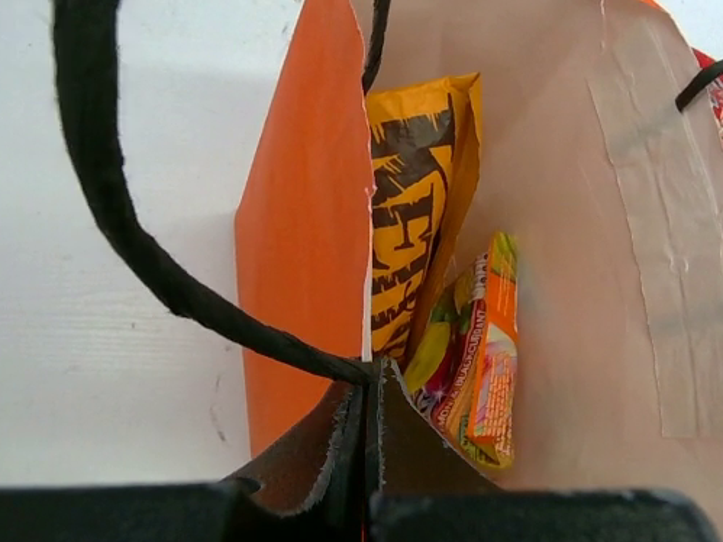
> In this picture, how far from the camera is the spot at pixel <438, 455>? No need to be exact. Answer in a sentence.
The camera's distance to the spot at pixel <438, 455> comes out to 87 millimetres.
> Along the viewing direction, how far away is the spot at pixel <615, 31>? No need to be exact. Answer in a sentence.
The spot at pixel <615, 31> has a depth from the camera of 208 millimetres.
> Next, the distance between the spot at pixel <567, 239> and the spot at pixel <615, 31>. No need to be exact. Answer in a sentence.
The 3D distance between the spot at pixel <567, 239> and the spot at pixel <615, 31> comes to 91 millimetres.
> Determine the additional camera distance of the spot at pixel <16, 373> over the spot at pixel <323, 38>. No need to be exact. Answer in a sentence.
The distance from the camera to the spot at pixel <16, 373> exceeds that to the spot at pixel <323, 38> by 181 millimetres.
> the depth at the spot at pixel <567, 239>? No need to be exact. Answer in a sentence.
From where the picture was taken, the spot at pixel <567, 239> is about 256 millimetres away.
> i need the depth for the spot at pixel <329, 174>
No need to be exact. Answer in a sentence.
The distance from the camera to the spot at pixel <329, 174> is 169 millimetres.
